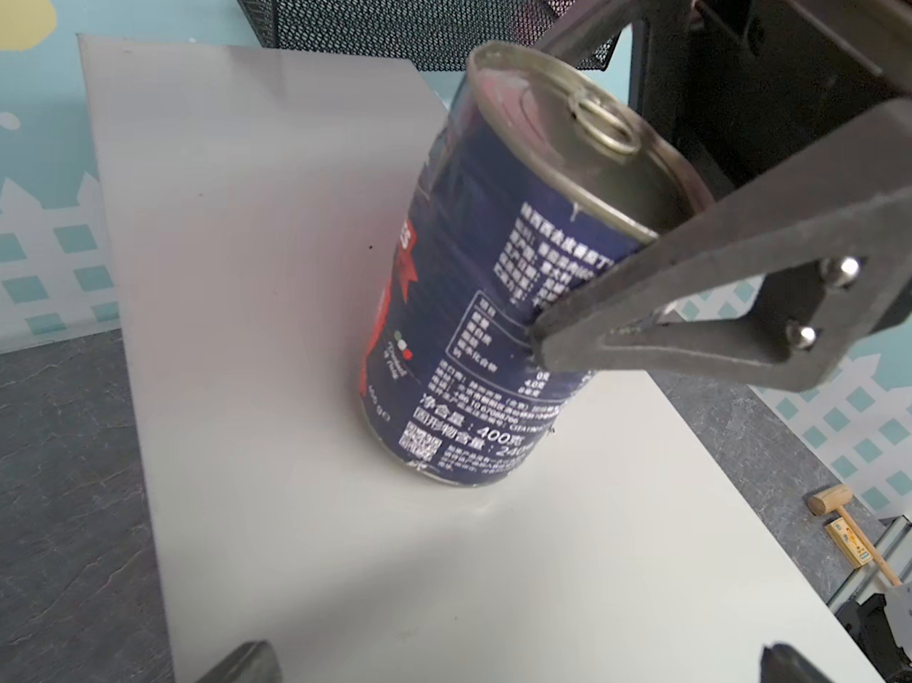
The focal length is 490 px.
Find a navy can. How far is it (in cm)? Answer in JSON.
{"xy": [551, 185], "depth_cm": 10.1}
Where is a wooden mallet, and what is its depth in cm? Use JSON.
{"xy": [836, 497], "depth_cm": 70.9}
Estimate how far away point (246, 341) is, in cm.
19.4
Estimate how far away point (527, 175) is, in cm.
10.1
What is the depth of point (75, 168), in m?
0.488
